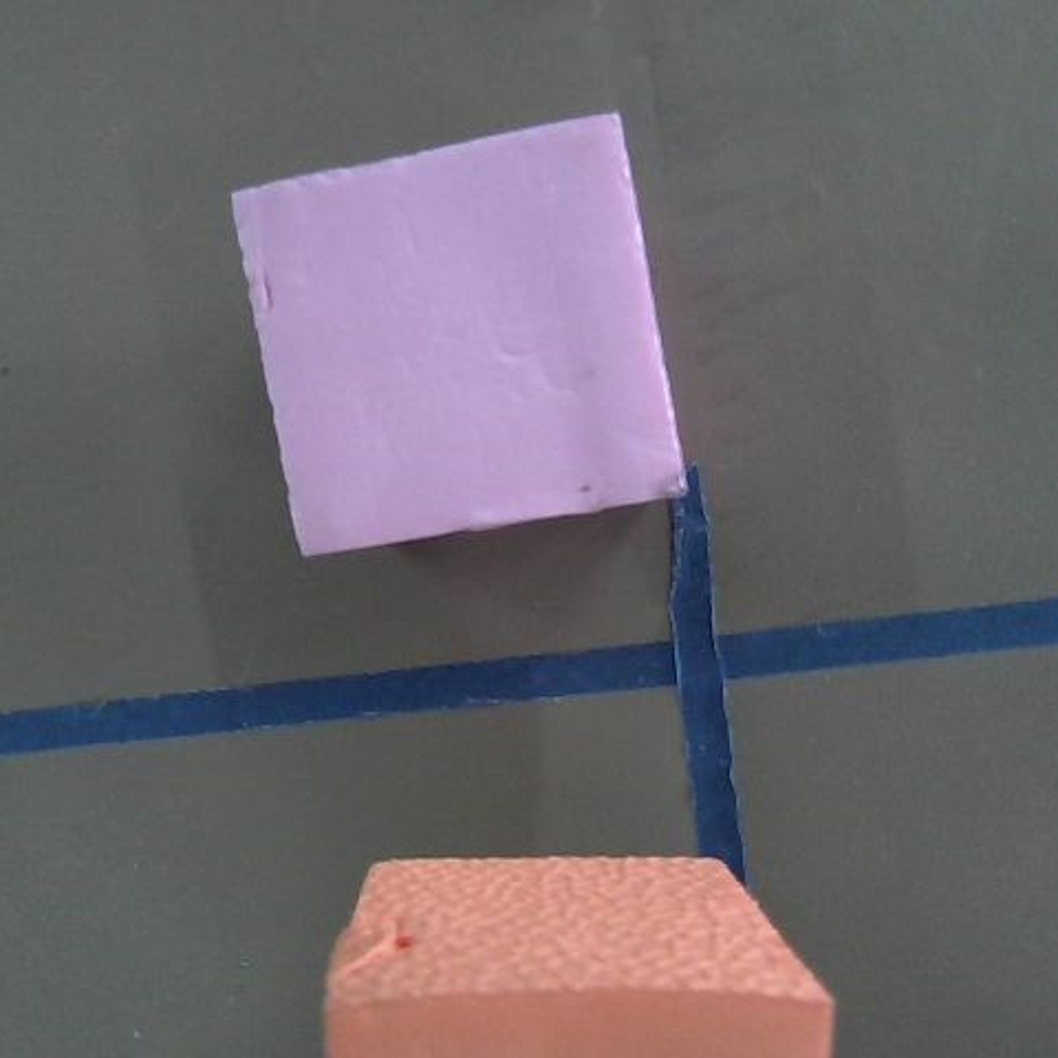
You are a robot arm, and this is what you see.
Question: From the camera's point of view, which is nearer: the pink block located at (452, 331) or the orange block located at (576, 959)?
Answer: orange block

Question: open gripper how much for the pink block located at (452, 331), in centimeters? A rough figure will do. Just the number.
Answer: 6

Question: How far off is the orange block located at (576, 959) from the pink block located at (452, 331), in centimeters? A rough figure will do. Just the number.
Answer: 10

